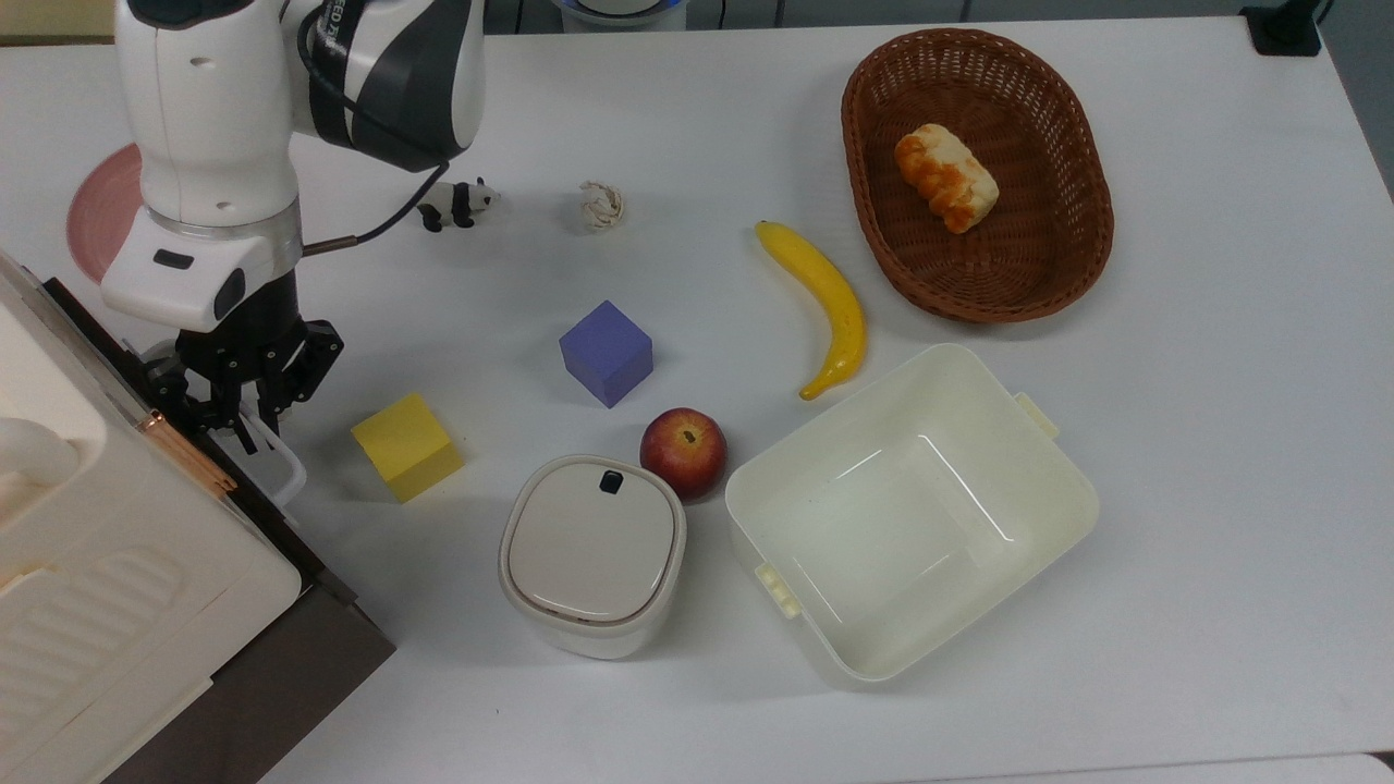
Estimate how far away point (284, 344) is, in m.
0.685
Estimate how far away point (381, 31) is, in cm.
57.6
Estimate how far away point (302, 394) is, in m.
0.722
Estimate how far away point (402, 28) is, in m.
0.578
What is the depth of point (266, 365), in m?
0.676
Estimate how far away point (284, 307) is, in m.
0.639
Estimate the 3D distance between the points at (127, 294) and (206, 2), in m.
0.167
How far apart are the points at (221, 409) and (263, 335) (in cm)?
9.6
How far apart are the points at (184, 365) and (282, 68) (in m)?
0.228
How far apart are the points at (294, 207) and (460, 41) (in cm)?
14.4
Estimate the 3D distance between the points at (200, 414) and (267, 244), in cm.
16.9
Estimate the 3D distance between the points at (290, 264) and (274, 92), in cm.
11.8
